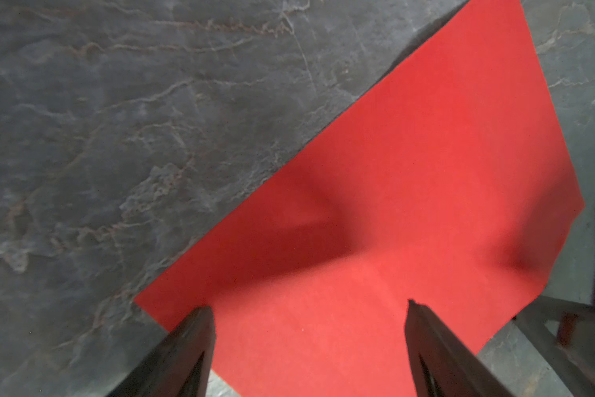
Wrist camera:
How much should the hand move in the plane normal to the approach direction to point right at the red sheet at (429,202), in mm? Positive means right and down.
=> [59, -20]
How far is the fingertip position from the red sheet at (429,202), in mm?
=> 77
